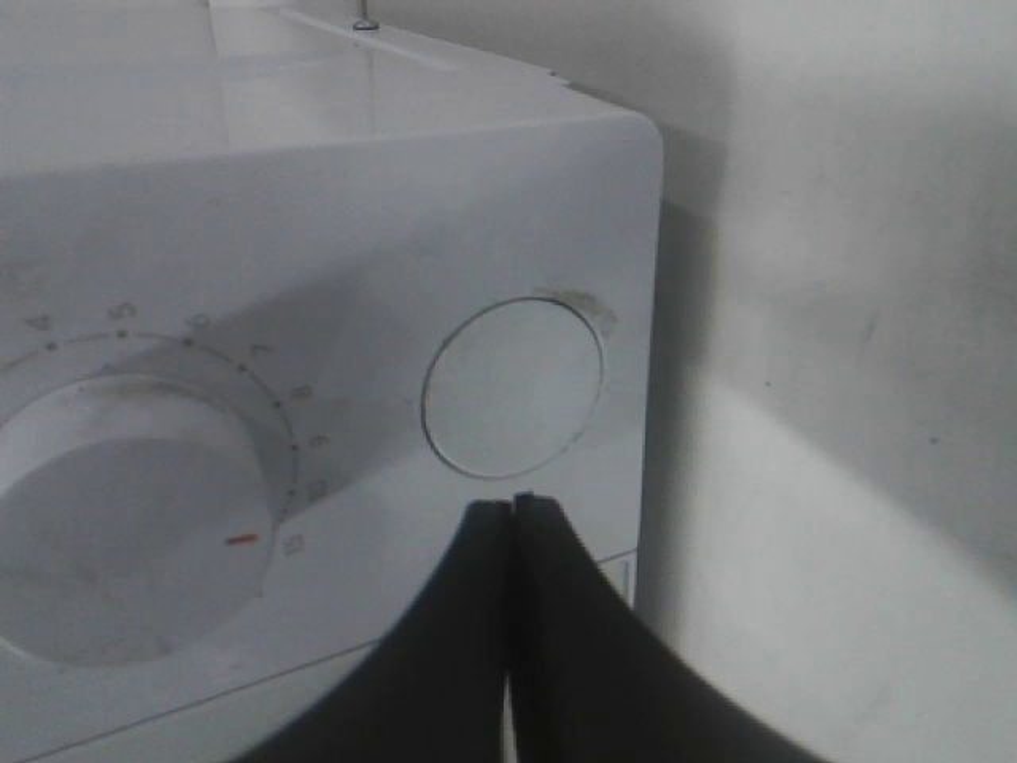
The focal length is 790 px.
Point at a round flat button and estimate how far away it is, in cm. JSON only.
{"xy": [512, 387], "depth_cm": 13.9}
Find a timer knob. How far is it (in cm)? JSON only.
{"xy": [129, 526], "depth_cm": 10.1}
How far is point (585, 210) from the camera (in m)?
0.132
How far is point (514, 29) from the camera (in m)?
0.215
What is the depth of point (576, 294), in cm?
13.7
